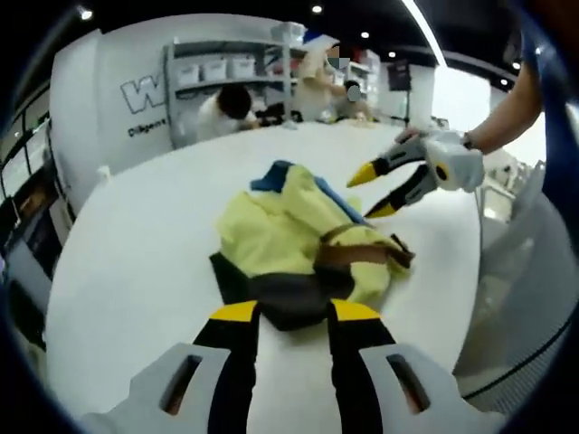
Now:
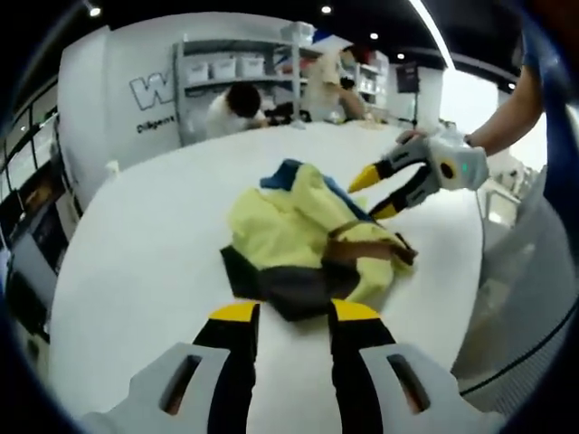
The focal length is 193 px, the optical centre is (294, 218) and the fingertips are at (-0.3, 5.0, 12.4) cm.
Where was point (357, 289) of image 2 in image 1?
[353, 295]
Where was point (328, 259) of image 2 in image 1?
[321, 264]
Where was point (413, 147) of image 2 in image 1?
[411, 147]
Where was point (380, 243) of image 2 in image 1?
[374, 246]
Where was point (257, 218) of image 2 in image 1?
[246, 222]
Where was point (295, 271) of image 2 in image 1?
[287, 278]
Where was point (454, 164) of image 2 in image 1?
[447, 167]
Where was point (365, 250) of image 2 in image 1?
[360, 254]
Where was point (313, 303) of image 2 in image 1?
[306, 310]
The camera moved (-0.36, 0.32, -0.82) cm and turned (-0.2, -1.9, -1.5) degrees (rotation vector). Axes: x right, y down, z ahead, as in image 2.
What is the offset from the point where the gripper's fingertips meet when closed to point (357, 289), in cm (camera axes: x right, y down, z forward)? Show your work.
In image 1: (353, 295)
Lens distortion: small
Corrected for the turn = (353, 295) rotated by (0.2, 1.9, 1.5) degrees = (358, 297)
Shift in y = 297 - 289 = 8 px, too small to triangulate
Depth ≈ 15.8 cm
Right of the camera ≈ 5.7 cm
Down from the camera ≈ 6.4 cm
From the fingertips = (right, down, depth) - fingertips = (5.7, 6.4, 15.8) - (-0.3, 5.0, 12.4) = (6.0, 1.4, 3.4) cm
Between the fingers? no
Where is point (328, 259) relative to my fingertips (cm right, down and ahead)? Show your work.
In image 1: (321, 264)
Lens distortion: small
Corrected for the turn = (321, 264) rotated by (0.2, 1.9, 1.5) degrees = (326, 264)
Shift in y = 264 - 259 = 5 px, too small to triangulate
Depth ≈ 18.2 cm
Right of the camera ≈ 3.4 cm
Down from the camera ≈ 4.0 cm
From the fingertips = (right, down, depth) - fingertips = (3.4, 4.0, 18.2) - (-0.3, 5.0, 12.4) = (3.7, -1.0, 5.8) cm
Between the fingers? no
